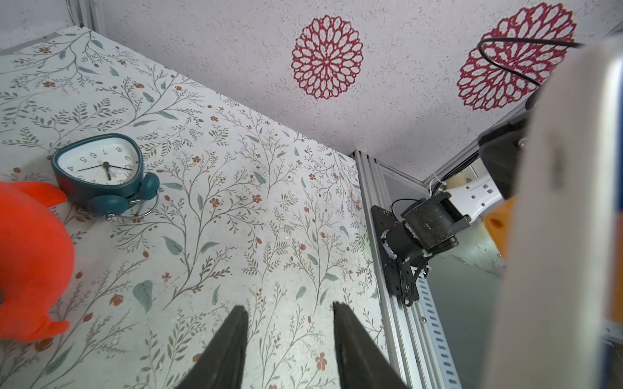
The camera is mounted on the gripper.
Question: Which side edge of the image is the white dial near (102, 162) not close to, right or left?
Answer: Right.

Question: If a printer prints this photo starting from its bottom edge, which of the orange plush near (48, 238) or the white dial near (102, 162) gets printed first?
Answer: The orange plush.

